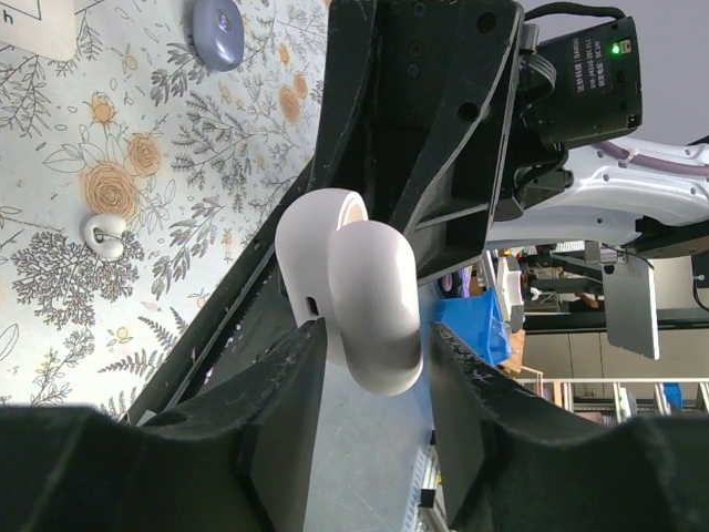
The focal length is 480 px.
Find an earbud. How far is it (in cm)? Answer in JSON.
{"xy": [106, 226], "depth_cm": 29.7}
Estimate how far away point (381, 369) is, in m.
0.139
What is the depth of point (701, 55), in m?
0.634
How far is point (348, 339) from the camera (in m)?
0.137
